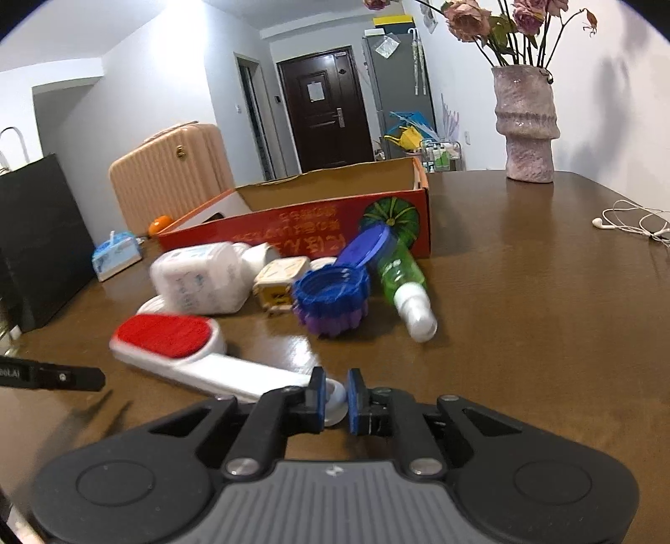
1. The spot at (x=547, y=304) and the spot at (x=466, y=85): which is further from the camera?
spot at (x=466, y=85)
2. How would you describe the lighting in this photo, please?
Bright indoor lighting, with some glare.
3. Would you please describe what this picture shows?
A black gripper faces a brown table holding a mix of small household items, an open cardboard box and a vase of flowers, with a suitcase and a dark door in the room behind.
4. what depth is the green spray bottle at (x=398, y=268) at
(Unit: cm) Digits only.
23.1
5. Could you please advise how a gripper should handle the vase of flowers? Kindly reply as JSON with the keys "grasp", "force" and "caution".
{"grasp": "around the narrow waist of the vase, keeping it upright", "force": "gentle but secure", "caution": "move slowly so it does not tip, and avoid bumping the flowers"}
